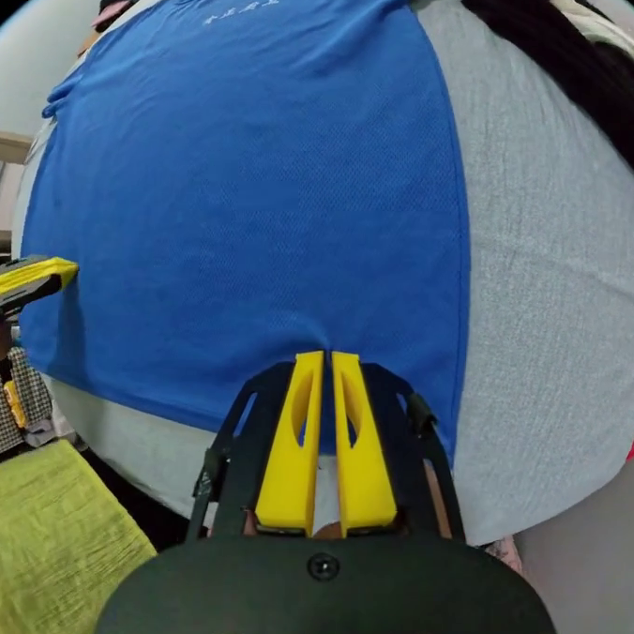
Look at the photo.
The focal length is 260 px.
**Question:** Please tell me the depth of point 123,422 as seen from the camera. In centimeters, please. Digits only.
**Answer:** 22.6

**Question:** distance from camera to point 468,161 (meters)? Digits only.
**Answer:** 0.157

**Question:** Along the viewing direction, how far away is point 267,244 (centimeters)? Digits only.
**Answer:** 18.5

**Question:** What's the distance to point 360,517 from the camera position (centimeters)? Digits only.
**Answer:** 5.1

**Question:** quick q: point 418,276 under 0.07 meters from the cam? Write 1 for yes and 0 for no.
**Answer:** 0

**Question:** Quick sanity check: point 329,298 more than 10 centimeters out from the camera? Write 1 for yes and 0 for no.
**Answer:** 1

